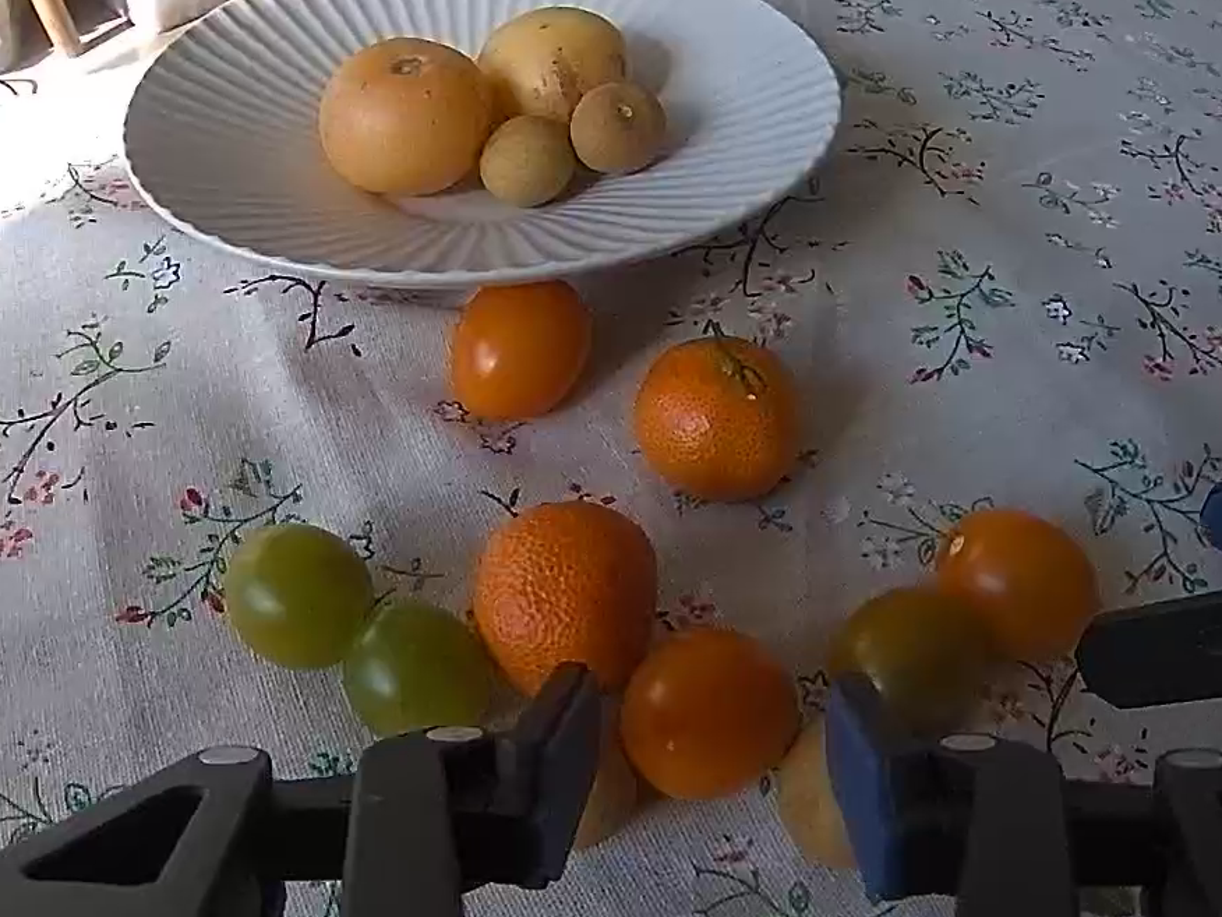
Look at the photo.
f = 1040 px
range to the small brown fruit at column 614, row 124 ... 27.8 centimeters
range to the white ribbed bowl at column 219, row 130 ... 26.8 centimeters
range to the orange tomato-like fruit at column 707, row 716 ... 16.7 centimeters
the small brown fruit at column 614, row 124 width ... 2.7 centimeters
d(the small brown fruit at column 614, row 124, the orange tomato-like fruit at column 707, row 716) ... 17.5 centimeters
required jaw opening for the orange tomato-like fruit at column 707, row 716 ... 3.0 centimeters
